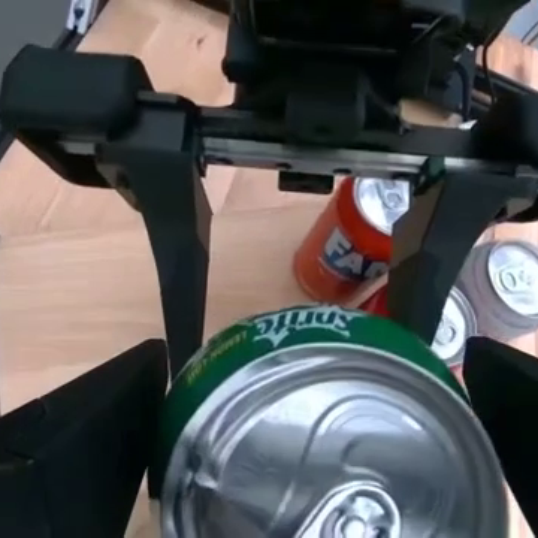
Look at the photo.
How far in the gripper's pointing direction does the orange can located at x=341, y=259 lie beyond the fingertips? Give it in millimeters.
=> Roughly 213mm.
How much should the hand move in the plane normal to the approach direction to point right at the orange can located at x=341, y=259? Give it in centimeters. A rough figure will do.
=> Shift 3cm to the right and 5cm down.
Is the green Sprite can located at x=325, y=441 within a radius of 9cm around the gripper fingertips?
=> yes
